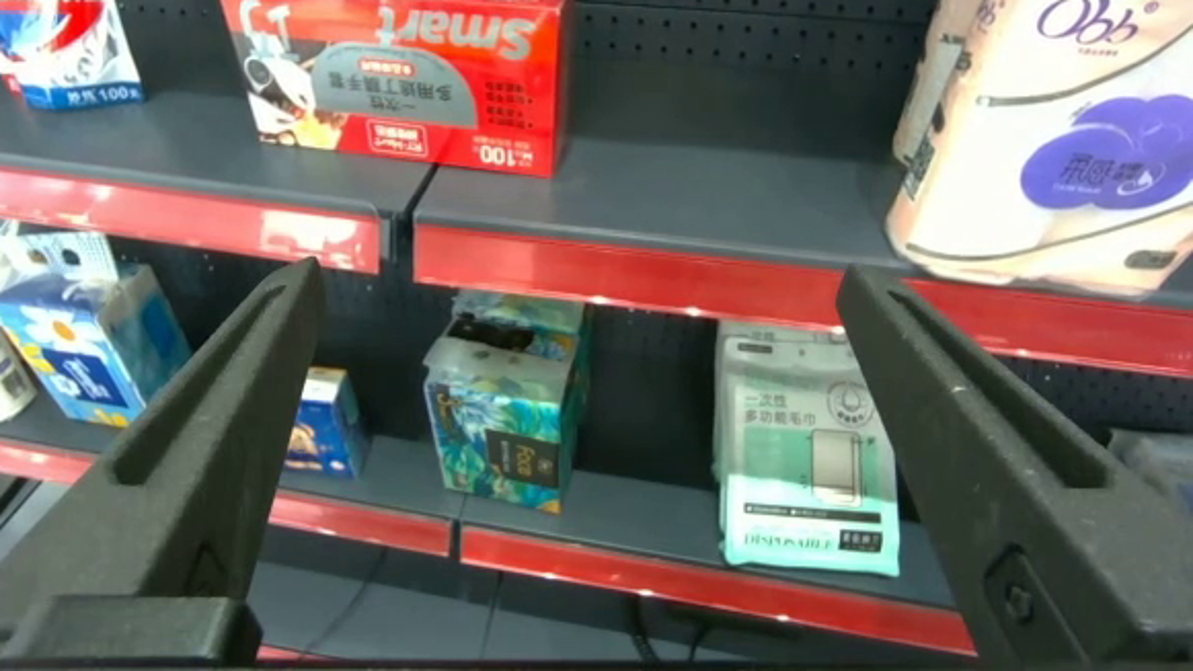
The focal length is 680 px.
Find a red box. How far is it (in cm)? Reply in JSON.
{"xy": [393, 35], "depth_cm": 44.3}
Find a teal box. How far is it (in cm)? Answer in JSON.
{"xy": [504, 395], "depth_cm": 60.5}
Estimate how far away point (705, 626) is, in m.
0.907
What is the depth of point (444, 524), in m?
0.704
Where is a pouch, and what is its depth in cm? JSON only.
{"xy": [46, 15], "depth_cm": 51.2}
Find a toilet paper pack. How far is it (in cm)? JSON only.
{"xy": [1058, 117], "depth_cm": 34.3}
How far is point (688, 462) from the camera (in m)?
0.773
